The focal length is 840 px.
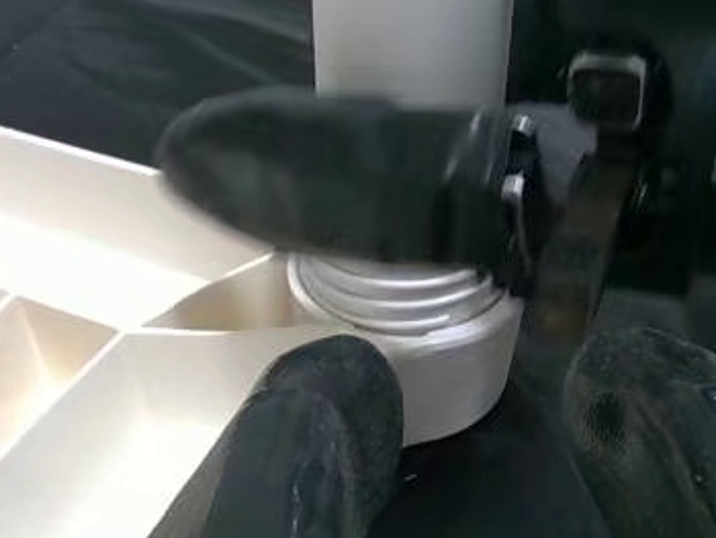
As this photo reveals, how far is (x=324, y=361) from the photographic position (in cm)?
9.3

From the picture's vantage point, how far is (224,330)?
193 millimetres

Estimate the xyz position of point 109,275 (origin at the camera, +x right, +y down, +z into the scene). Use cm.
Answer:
(-6.8, 0.2, 23.1)

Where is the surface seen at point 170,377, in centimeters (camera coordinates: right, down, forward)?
(-4.1, 2.4, 18.3)

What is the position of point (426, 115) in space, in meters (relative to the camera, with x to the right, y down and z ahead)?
(0.011, -0.024, 0.130)

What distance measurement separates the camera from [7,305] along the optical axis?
189mm

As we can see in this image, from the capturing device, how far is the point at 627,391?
83 mm

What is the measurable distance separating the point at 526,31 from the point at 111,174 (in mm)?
125

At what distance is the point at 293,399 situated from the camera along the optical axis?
0.256ft

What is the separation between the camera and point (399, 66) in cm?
14.2

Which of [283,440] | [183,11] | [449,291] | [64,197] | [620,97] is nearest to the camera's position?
[283,440]

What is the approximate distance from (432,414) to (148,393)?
63 mm

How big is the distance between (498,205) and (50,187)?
157 millimetres

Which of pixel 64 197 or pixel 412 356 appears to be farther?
pixel 64 197

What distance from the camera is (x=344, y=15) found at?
143mm

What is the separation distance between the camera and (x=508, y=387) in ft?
0.662

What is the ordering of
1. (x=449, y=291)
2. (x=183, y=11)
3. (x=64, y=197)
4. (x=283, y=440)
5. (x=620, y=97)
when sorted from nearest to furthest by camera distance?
1. (x=283, y=440)
2. (x=620, y=97)
3. (x=449, y=291)
4. (x=64, y=197)
5. (x=183, y=11)

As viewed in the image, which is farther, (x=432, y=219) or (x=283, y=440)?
(x=432, y=219)

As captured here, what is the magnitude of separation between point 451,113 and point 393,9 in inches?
0.87

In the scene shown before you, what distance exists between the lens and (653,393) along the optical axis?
0.252 ft

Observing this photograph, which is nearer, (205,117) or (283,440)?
(283,440)

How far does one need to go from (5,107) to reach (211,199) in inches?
7.39

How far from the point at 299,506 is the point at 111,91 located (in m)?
0.269
